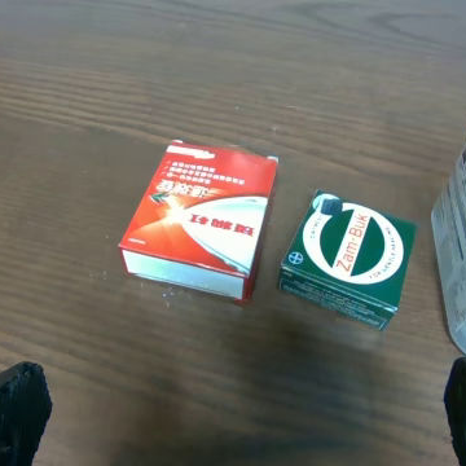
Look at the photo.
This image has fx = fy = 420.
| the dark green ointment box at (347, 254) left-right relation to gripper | right |
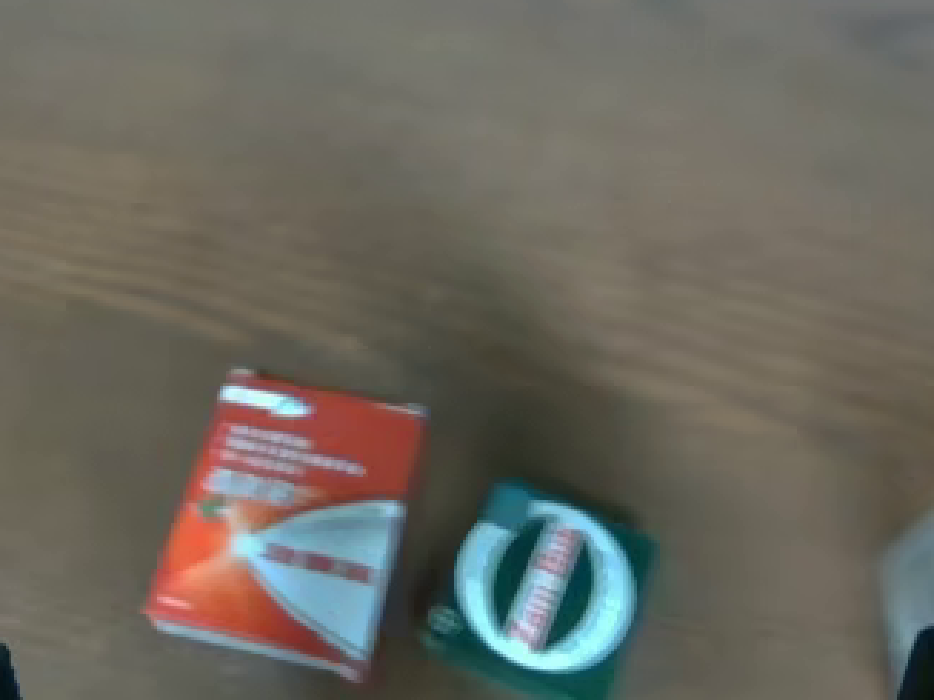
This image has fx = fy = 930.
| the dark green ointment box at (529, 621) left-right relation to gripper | right |
